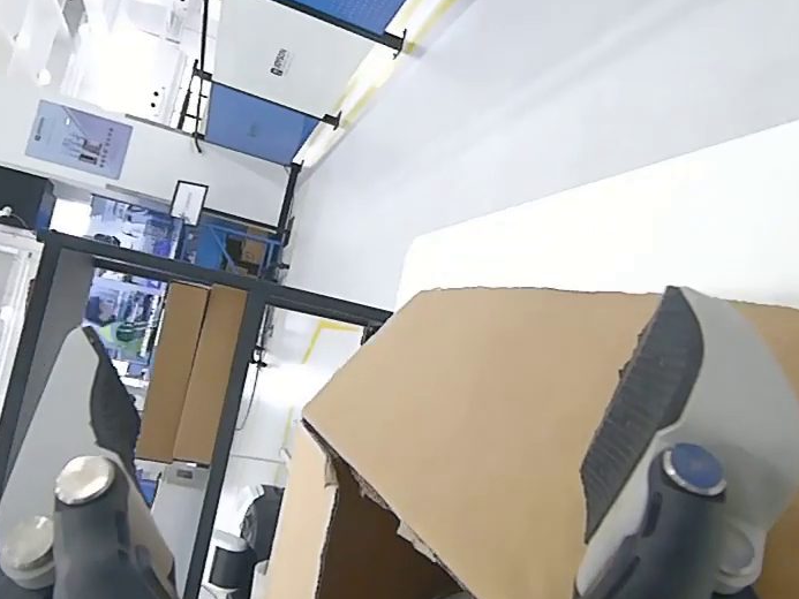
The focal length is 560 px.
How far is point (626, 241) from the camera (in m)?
0.36
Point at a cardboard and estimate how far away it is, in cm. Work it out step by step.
Location: (185, 308)
Endpoints: (152, 459), (190, 285)
Size in pixels = √((190 - 152)² + (459 - 285)²) = 178 px
Actual size ≈ 27.9 cm
Depth = focal length · actual size / size in pixels = 560 · 27.9 / 178 = 87.8 cm
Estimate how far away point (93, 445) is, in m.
0.09
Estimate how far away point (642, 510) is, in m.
0.07
